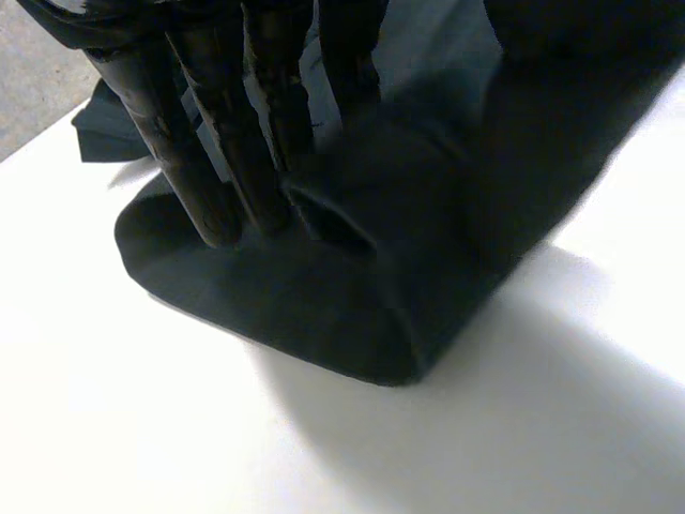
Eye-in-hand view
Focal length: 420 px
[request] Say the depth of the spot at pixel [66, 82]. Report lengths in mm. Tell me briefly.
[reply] About 641 mm from the camera.
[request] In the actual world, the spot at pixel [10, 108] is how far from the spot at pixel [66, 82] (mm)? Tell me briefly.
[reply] Approximately 86 mm.
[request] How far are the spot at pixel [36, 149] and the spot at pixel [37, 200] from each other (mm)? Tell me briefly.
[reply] Straight line: 166 mm.
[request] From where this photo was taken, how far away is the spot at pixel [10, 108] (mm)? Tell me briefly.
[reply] I'd estimate 615 mm.
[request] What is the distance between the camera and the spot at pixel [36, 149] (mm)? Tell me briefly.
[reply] Somewhere near 599 mm.
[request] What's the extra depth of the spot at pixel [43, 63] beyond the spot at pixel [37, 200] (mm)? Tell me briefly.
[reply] Approximately 130 mm.
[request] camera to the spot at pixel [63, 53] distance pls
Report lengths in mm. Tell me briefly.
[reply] Looks like 626 mm.
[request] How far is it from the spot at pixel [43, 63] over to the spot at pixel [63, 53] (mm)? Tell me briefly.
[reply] Around 33 mm, point to point.
